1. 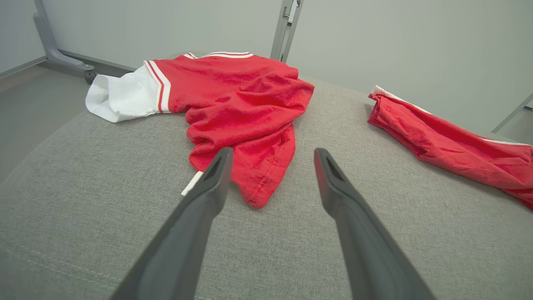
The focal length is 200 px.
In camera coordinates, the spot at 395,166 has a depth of 27.4 centimetres.
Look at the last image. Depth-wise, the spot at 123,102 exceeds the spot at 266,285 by 10.2 centimetres.
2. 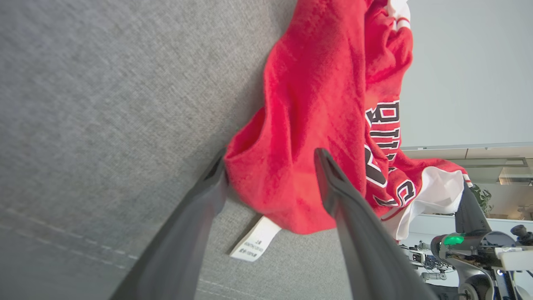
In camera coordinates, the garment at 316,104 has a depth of 11.2 centimetres.
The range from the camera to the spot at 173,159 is 8.4 centimetres.
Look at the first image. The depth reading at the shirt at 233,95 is 25.3 centimetres.
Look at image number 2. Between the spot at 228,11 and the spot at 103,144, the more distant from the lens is the spot at 228,11.
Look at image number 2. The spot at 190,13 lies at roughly 8.0 centimetres from the camera.
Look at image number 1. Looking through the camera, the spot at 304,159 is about 25.3 centimetres away.
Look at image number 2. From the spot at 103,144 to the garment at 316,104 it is 9.7 centimetres.
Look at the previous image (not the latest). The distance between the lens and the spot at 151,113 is 26.1 centimetres.
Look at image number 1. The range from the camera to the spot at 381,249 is 5.7 centimetres.
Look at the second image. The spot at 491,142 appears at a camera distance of 74.3 centimetres.
